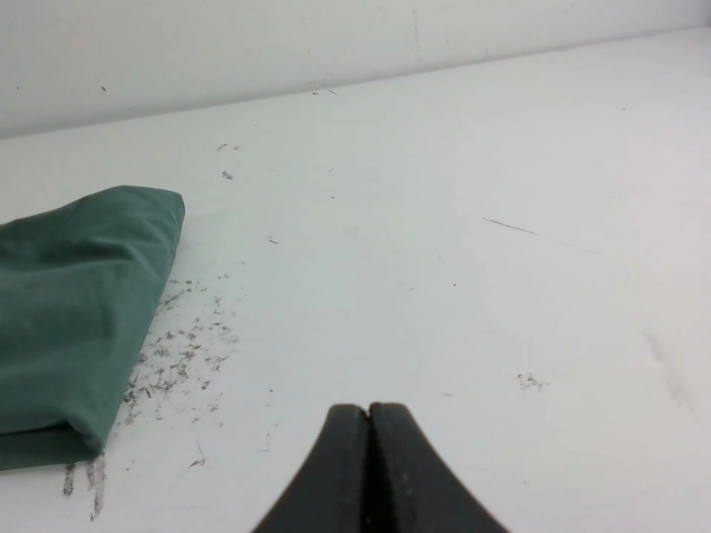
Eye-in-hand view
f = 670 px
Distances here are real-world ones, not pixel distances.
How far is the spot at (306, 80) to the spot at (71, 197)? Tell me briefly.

Around 301 mm, point to point.

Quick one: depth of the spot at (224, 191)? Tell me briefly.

Close to 543 mm.

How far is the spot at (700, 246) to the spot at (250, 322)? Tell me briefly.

About 270 mm apart.

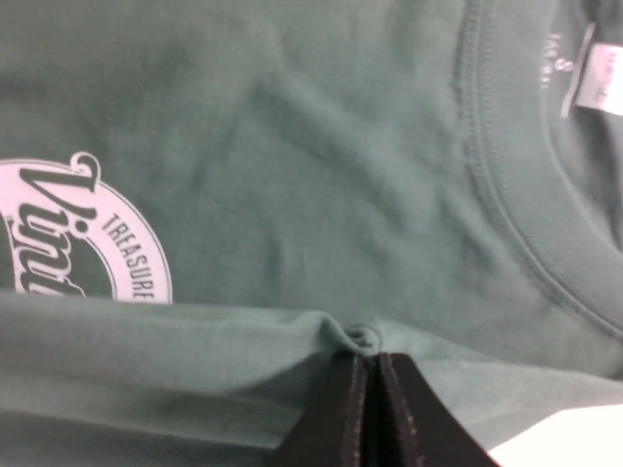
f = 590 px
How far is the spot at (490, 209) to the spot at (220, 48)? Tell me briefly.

Around 98 mm, point to point.

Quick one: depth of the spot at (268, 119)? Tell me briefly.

Close to 182 mm.

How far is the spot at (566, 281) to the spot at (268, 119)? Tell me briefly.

About 110 mm apart.

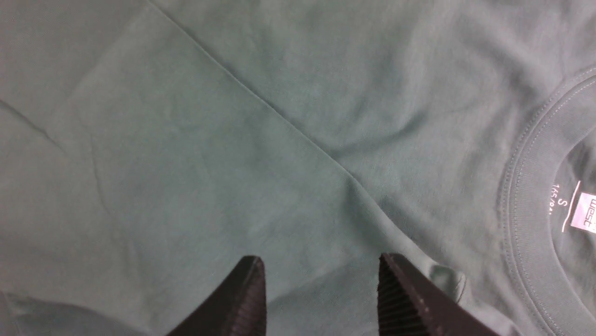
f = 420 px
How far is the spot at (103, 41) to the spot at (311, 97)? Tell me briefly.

Around 128 mm, point to point.

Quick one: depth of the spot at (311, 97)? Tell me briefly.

Close to 251 mm.

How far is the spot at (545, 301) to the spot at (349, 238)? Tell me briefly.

About 111 mm apart.

